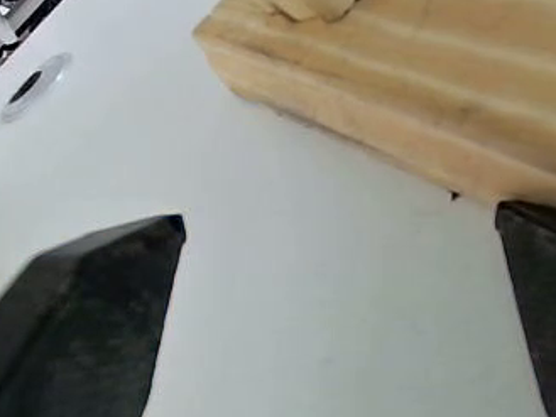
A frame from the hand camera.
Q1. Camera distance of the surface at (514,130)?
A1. 8.5cm

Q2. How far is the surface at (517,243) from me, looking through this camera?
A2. 7.6cm

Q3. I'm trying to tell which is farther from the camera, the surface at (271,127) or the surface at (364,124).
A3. the surface at (271,127)

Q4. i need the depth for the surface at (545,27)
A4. 8.9cm

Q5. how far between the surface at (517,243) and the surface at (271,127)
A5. 11.6cm

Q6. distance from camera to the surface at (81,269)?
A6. 6.7cm

